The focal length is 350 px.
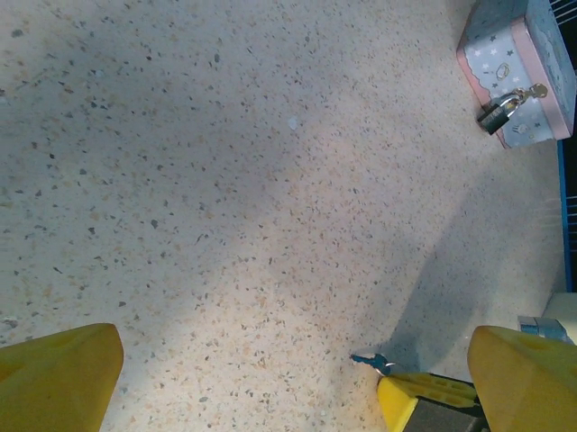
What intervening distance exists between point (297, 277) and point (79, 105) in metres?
0.151

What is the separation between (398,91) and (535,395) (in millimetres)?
306

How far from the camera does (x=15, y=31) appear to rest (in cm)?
14.5

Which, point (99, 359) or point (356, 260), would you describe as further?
point (356, 260)

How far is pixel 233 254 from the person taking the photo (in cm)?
19.9

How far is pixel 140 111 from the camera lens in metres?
0.174

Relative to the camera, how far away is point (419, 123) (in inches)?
13.70

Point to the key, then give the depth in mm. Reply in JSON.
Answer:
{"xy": [371, 361], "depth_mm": 259}

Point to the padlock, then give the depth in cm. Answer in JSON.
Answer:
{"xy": [496, 114], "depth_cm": 42.8}

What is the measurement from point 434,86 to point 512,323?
312 millimetres

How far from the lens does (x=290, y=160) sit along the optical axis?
23.4cm

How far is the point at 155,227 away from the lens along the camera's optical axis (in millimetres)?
172

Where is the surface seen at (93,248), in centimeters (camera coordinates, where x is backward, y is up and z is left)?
(-15.4, -1.5, 8.6)

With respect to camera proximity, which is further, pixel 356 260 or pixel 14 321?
pixel 356 260

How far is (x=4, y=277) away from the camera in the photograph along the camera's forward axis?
0.439 ft

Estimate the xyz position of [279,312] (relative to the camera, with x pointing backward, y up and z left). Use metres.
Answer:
(-0.214, -0.059, 0.005)

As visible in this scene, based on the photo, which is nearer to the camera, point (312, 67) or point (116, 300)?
point (116, 300)

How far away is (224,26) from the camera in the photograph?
212 millimetres

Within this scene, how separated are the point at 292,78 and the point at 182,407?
21.0 centimetres
